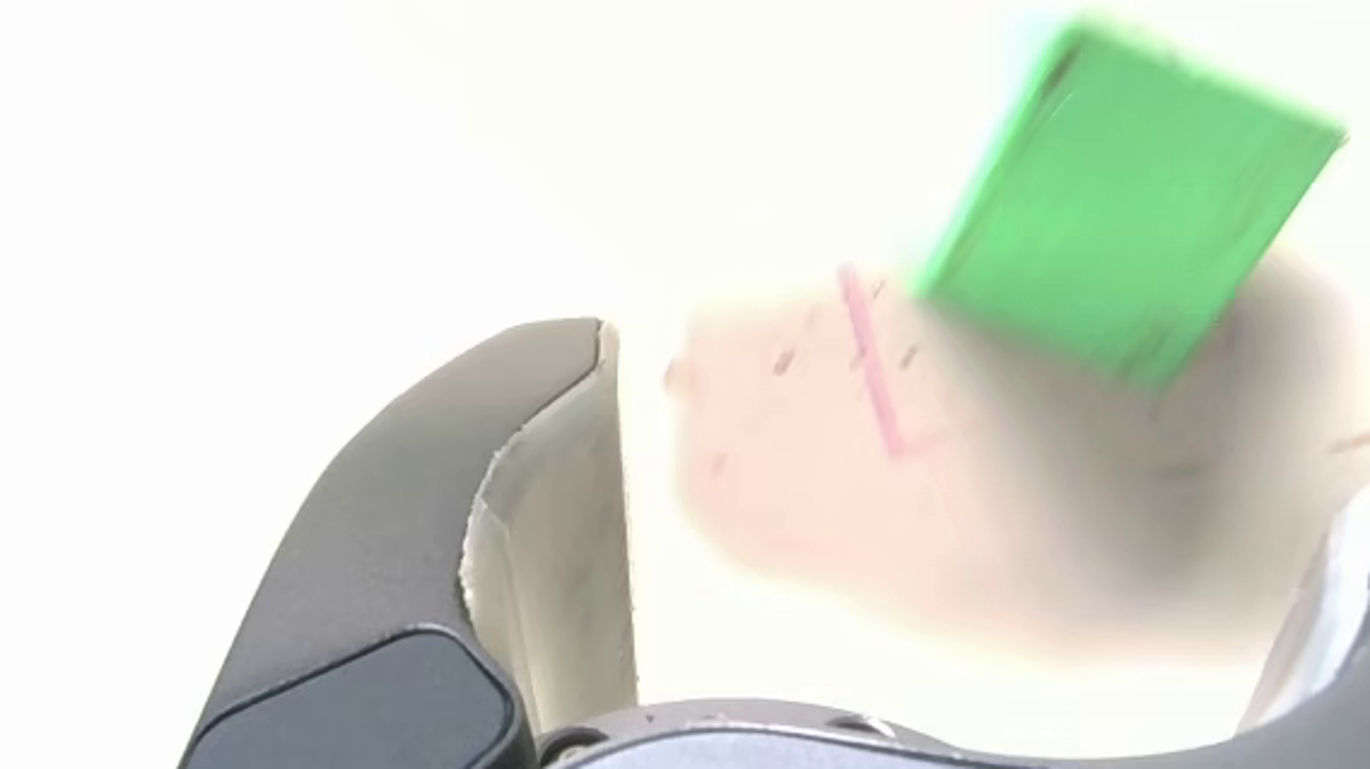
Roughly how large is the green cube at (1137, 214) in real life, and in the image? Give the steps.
True span ≈ 4.0 cm
Edge pixels: (999, 138), (1246, 275)
Span in pixels = √((1246 - 999)² + (275 - 138)²) = 282 px
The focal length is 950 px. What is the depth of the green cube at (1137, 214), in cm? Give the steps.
Distance from the camera = focal length × true span / span in pixels = 950 × 4.0 / 282 = 13.5 cm
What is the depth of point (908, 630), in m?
0.21
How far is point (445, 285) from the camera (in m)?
0.19
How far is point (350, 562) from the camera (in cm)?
7.9
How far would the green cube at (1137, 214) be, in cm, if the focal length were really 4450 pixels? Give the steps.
Distance from the camera = focal length × true span / span in pixels = 4450 × 4.0 / 282 = 63.1 cm
